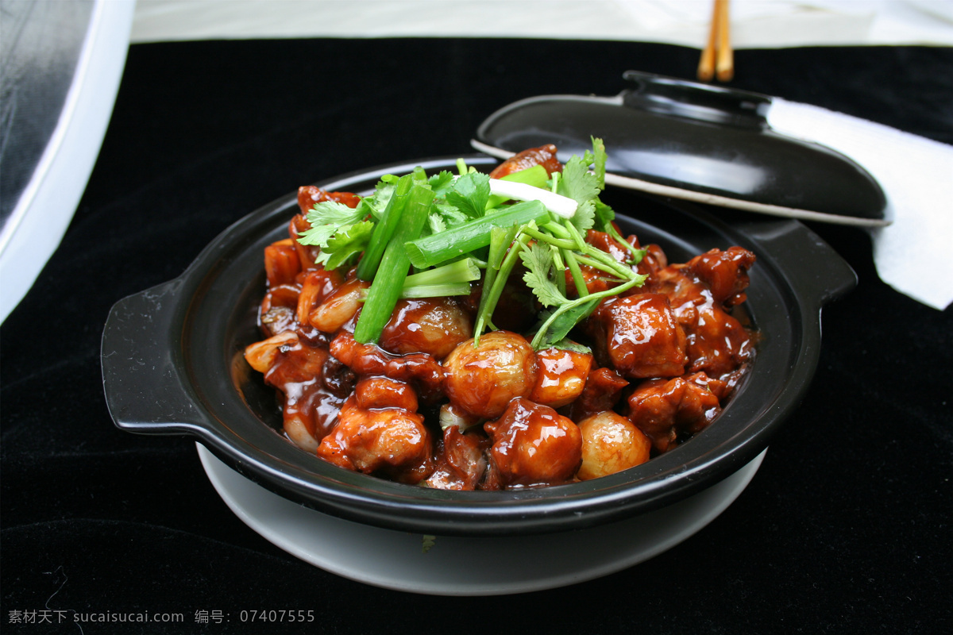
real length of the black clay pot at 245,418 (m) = 0.263
